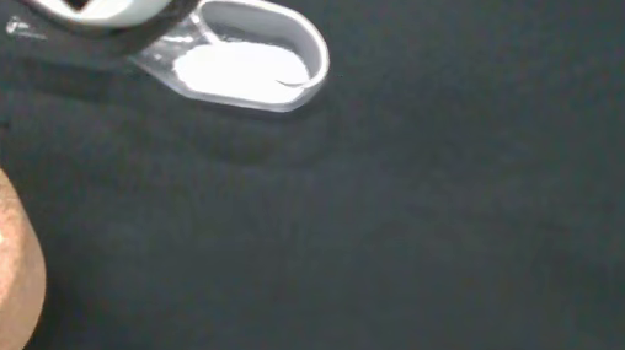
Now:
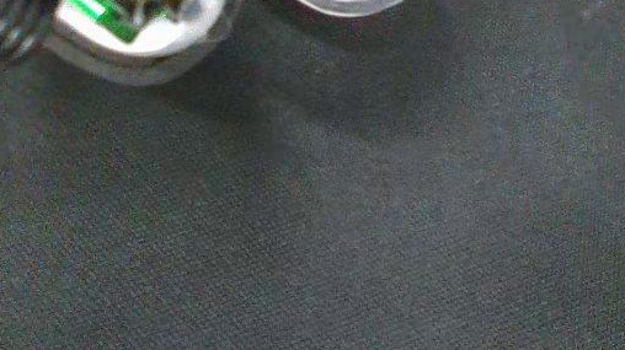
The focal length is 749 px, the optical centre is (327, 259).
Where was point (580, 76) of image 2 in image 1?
[395, 156]
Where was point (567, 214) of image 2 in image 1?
[392, 228]
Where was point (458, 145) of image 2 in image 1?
[335, 200]
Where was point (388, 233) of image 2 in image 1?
[303, 249]
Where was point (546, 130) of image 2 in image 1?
[379, 187]
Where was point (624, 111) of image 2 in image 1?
[420, 171]
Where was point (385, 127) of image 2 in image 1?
[297, 196]
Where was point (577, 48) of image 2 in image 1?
[393, 141]
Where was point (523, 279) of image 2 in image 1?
[372, 262]
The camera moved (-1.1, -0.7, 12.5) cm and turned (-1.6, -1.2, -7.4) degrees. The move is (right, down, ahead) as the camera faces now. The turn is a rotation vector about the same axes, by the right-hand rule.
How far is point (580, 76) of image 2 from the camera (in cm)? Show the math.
In image 1: (395, 156)
Lens distortion: small
With the camera's turn undone = (395, 156) rotated by (1.6, 1.2, 7.4) degrees = (425, 145)
Parallax in x = 425 − 580 = -155 px
Pixels from centre = 425 − 327 = 98 px
Depth = (focal length × move right − pixels from centre × move ahead) / parallax = (749 × (-1.1) − 98 × 12.5) / (-155) = (-823.9 − 1225) / (-155) = -2048.9 / (-155) = 13.2 cm
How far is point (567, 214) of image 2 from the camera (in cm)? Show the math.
In image 1: (392, 228)
Lens distortion: small
With the camera's turn undone = (392, 228) rotated by (1.6, 1.2, 7.4) degrees = (413, 217)
Parallax in x = 413 − 567 = -154 px
Pixels from centre = 413 − 327 = 86 px
Depth = (focal length × move right − pixels from centre × move ahead) / parallax = (749 × (-1.1) − 86 × 12.5) / (-154) = (-823.9 − 1075) / (-154) = -1898.9 / (-154) = 12.3 cm
